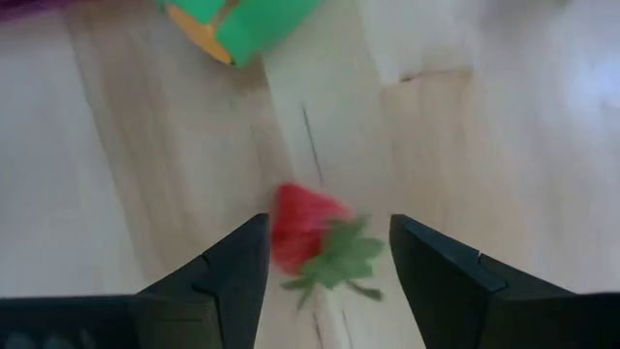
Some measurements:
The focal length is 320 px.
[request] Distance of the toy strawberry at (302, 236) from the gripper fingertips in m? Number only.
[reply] 0.026
